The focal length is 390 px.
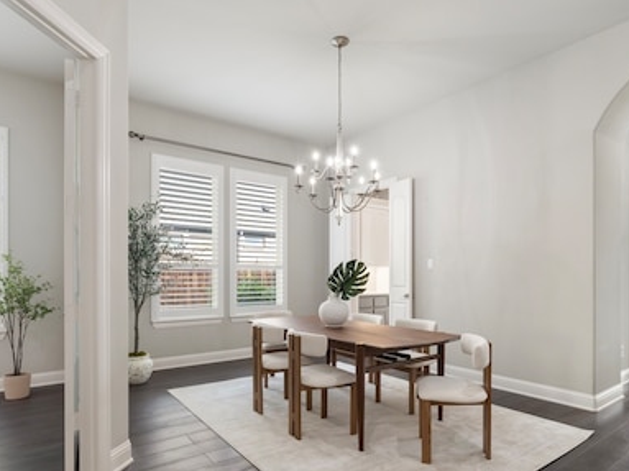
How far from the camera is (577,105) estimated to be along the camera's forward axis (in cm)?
355

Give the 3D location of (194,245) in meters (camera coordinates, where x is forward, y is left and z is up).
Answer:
(5.09, 1.56, -0.16)

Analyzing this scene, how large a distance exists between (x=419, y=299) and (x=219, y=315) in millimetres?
2613

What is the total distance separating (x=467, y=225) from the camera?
4324 millimetres

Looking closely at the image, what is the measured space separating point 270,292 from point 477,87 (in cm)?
366

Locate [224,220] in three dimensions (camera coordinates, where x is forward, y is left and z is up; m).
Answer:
(5.35, 1.23, 0.17)

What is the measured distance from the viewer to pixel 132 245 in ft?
14.2

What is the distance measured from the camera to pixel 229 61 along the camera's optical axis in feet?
12.9

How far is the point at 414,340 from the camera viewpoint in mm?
2673

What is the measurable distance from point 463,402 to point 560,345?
1.75 metres

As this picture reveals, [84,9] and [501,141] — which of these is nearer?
[84,9]

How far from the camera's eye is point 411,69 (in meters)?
4.07

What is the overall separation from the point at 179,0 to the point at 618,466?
168 inches

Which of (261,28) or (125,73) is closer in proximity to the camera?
(125,73)

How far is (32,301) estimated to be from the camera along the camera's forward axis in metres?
3.98

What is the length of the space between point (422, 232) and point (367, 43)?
86.1 inches

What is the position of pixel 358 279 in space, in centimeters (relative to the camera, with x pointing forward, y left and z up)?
(328, -37, -39)

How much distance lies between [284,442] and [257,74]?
11.4 feet

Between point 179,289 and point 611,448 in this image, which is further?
point 179,289

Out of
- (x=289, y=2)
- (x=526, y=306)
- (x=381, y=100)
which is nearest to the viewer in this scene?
(x=289, y=2)

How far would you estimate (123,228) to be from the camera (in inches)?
96.4

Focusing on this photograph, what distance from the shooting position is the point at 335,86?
443cm

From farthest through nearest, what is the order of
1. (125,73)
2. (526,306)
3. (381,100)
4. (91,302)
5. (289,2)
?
(381,100) > (526,306) > (289,2) > (125,73) > (91,302)
